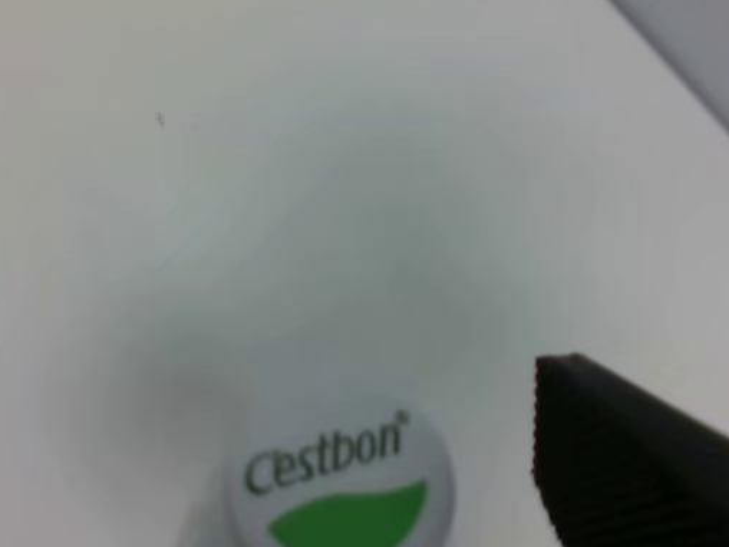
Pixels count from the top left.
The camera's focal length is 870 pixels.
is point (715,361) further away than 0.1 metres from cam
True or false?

True

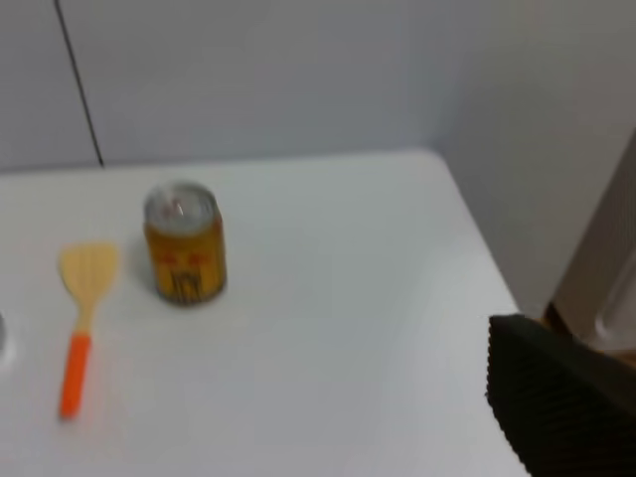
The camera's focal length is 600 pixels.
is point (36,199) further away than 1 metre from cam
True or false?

False

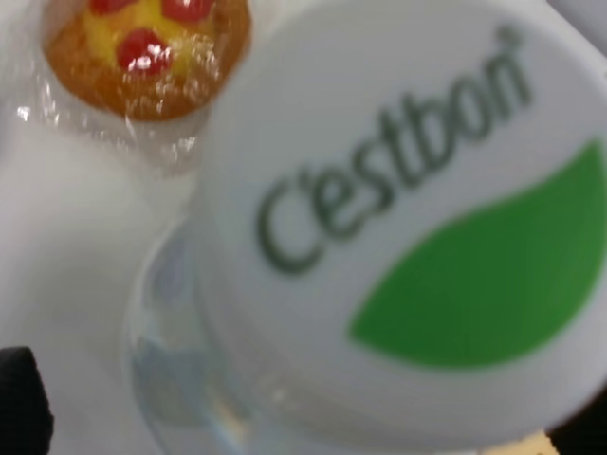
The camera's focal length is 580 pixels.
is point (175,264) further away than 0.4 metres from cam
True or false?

False

